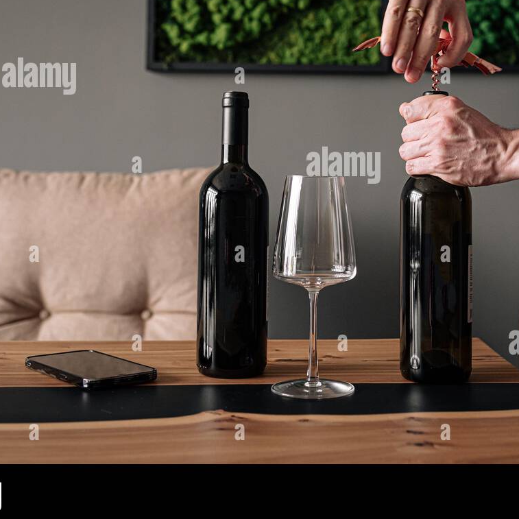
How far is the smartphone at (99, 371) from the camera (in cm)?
85.6
